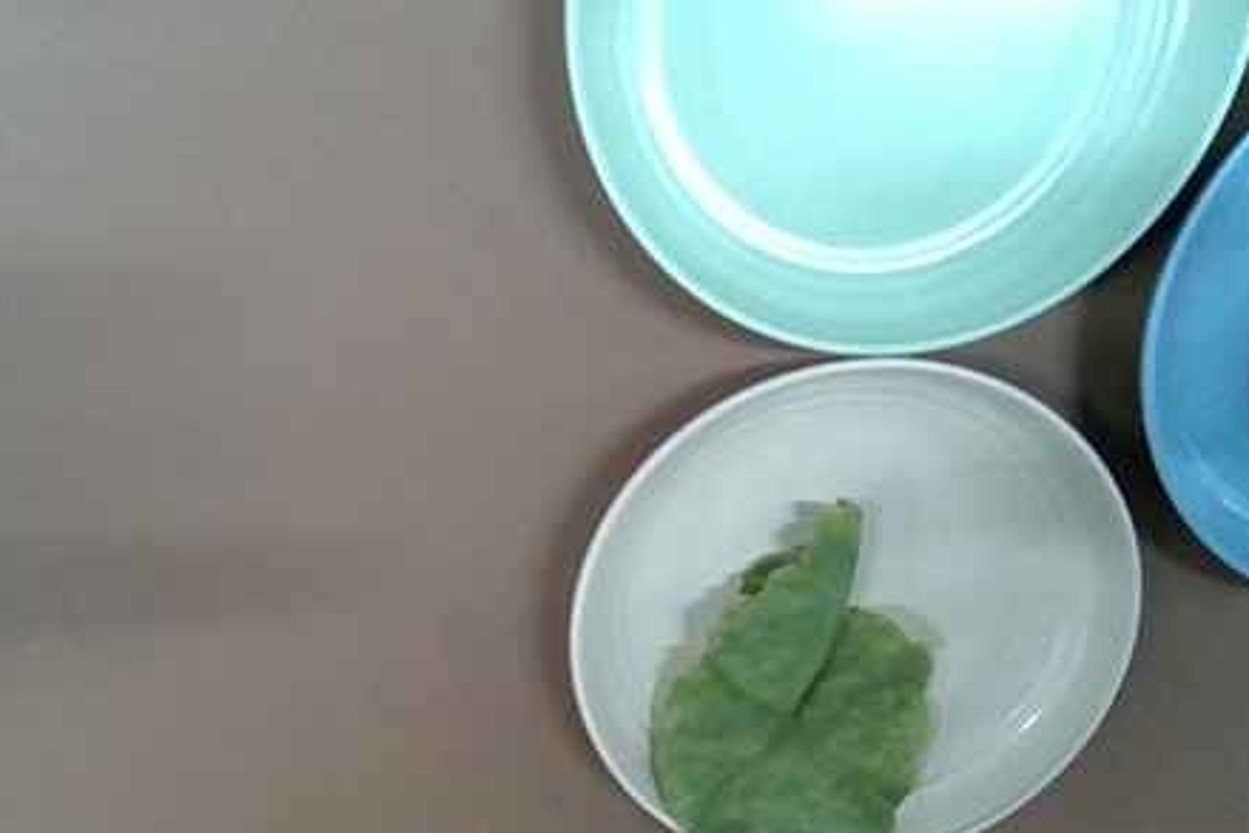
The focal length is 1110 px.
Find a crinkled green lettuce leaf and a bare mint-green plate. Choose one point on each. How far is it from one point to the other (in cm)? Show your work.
Crinkled green lettuce leaf: pixel (795, 729), depth ≈ 41.3 cm
Bare mint-green plate: pixel (903, 66), depth ≈ 33.7 cm
Difference in the image plane ≈ 21.9 cm
Depth difference = 41.3 − 33.7 = 7.6 cm
Total distance = √(difference in the image plane² + depth difference²) = √(21.9² + 7.6²) = 23.2 cm
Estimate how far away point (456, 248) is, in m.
0.36
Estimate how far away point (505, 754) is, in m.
0.43
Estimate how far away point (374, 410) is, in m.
0.38
